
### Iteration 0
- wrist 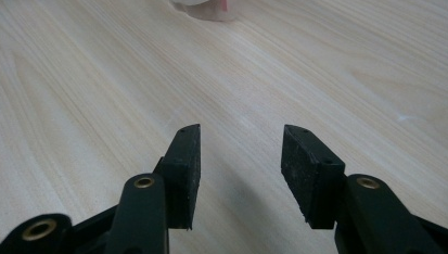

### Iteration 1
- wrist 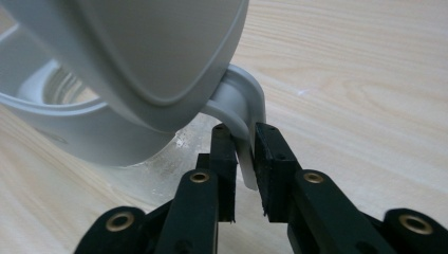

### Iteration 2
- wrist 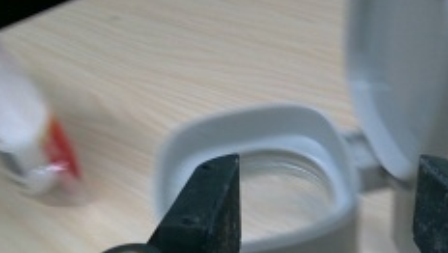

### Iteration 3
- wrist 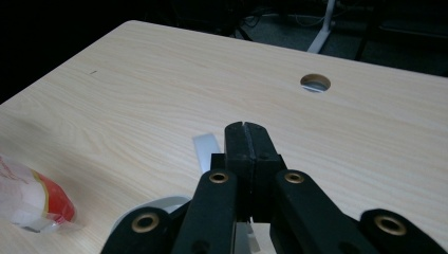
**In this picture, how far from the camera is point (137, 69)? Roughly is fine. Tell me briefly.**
The distance between the lens and point (137, 69) is 486 mm.

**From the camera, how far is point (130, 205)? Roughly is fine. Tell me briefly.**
Looking through the camera, point (130, 205) is about 294 mm away.

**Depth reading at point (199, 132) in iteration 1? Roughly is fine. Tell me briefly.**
The scene depth at point (199, 132) in iteration 1 is 174 mm.

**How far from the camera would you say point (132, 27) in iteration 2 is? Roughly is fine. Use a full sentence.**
Relative to the camera, point (132, 27) in iteration 2 sits at a depth of 540 mm.

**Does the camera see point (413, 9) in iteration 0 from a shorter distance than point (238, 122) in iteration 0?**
No.

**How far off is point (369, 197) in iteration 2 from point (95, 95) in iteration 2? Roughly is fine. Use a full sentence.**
The distance of point (95, 95) in iteration 2 from point (369, 197) in iteration 2 is about 278 mm.

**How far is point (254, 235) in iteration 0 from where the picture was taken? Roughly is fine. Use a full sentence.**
The estimated depth of point (254, 235) in iteration 0 from the camera is 121 mm.

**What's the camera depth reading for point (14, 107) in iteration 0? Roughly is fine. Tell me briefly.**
Point (14, 107) in iteration 0 is at a depth of 158 mm.

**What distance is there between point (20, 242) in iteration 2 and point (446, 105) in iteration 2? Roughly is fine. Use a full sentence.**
The 3D distance between point (20, 242) in iteration 2 and point (446, 105) in iteration 2 comes to 273 mm.

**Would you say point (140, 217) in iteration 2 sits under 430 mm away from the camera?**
Yes.

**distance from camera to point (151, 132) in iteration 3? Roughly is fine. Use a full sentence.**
The picture puts point (151, 132) in iteration 3 at a depth of 368 mm.

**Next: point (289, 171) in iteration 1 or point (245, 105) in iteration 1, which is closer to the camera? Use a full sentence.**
Comparing point (289, 171) in iteration 1 with point (245, 105) in iteration 1, the nearer to the camera is point (289, 171) in iteration 1.

